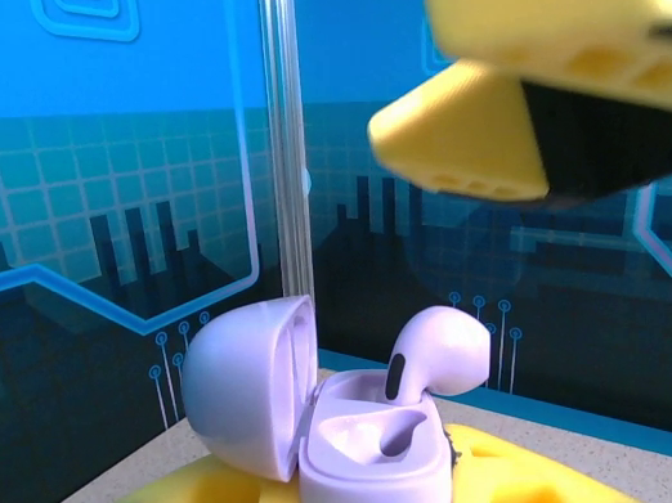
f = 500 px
Q1. Suppose the lilac earbud near (440, 355) stays put and the lid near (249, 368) is blown away from it. Would the lid drift to the right in the photo?
(A) yes
(B) no
A1. (B)

Q2. If the lilac earbud near (440, 355) were knocked directly away from the lid, would it slide toward the right or left edge of the picture?
(A) left
(B) right
A2. (B)

